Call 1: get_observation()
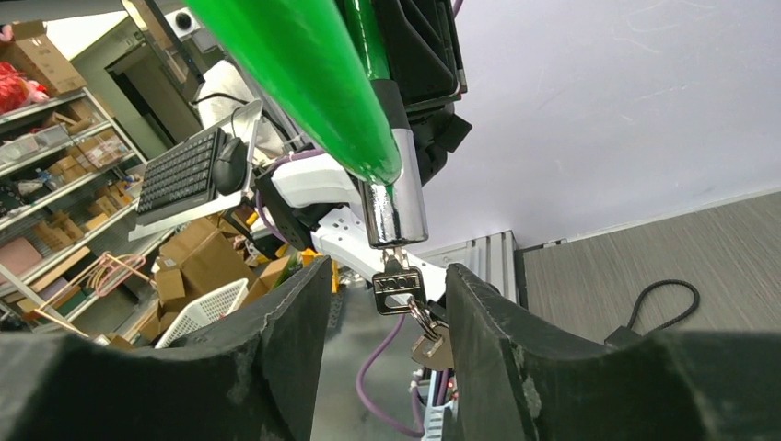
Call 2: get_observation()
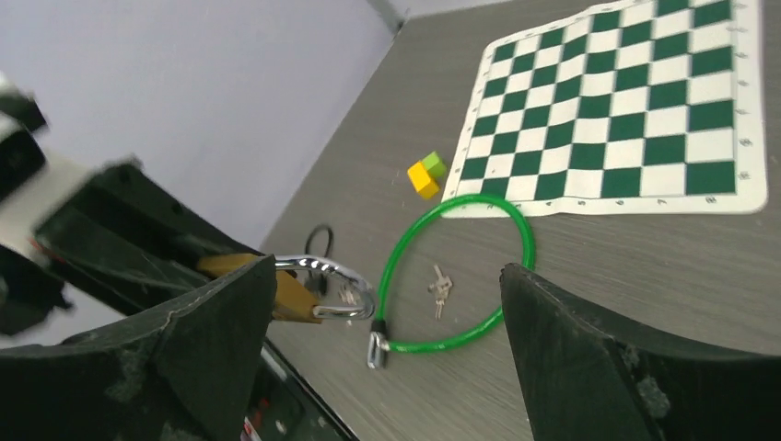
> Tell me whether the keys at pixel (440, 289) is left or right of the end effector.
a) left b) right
b) right
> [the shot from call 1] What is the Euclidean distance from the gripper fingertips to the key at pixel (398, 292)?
1.2 cm.
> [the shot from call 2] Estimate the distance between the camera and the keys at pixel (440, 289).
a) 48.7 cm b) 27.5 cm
a) 48.7 cm
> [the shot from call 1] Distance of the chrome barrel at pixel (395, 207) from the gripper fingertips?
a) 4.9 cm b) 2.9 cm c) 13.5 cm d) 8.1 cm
b) 2.9 cm
